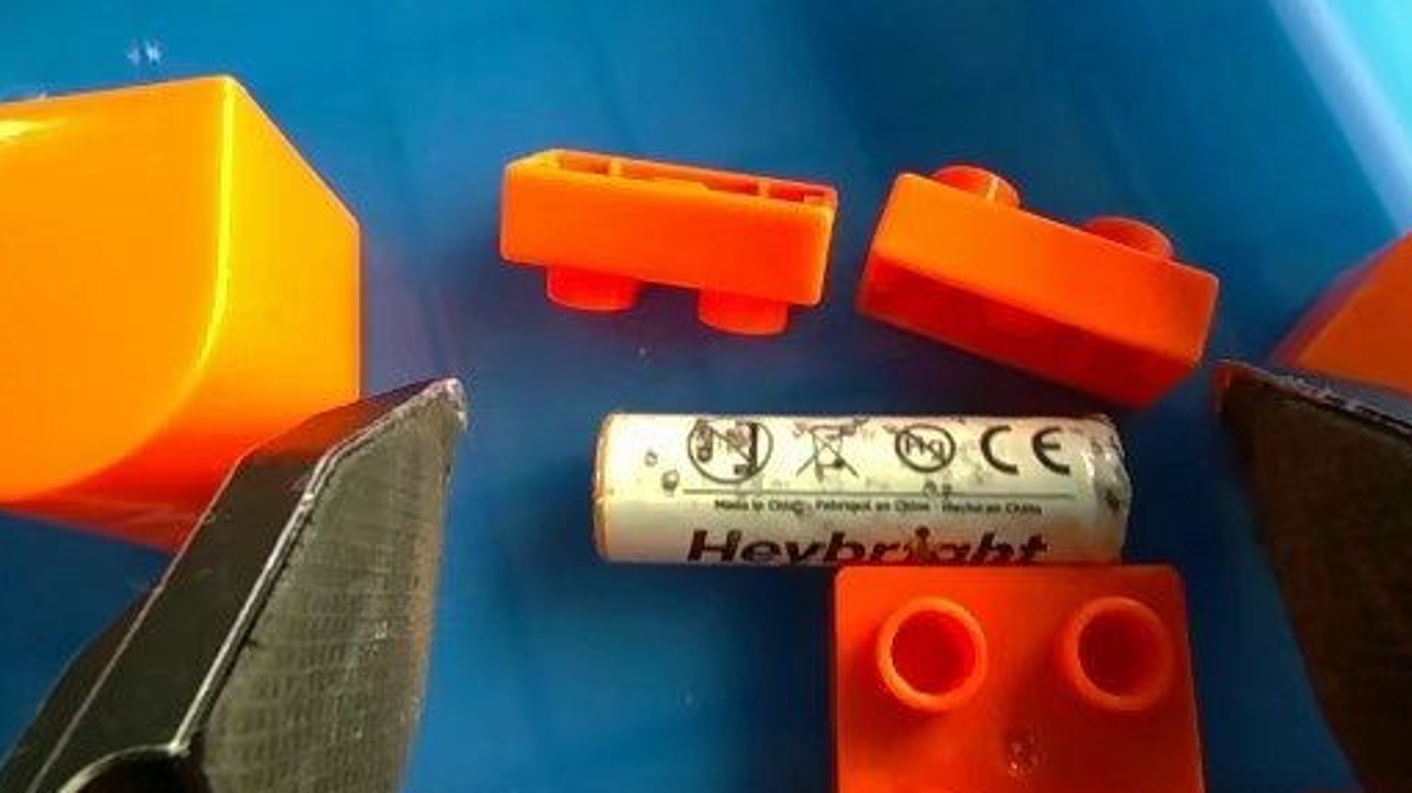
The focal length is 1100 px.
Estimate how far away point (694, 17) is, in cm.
12.5
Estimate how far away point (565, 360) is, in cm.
11.2
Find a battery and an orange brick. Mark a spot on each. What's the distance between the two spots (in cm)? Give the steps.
Battery: at (764, 490), depth ≈ 9.6 cm
Orange brick: at (1015, 717), depth ≈ 9.0 cm
Gap in the image plane ≈ 2.8 cm
Depth gap = 9.6 − 9.0 = 0.6 cm
Straight-line distance = √(gap in the image plane² + depth gap²) = √(2.8² + 0.6²) = 2.9 cm
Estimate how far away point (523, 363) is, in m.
0.112
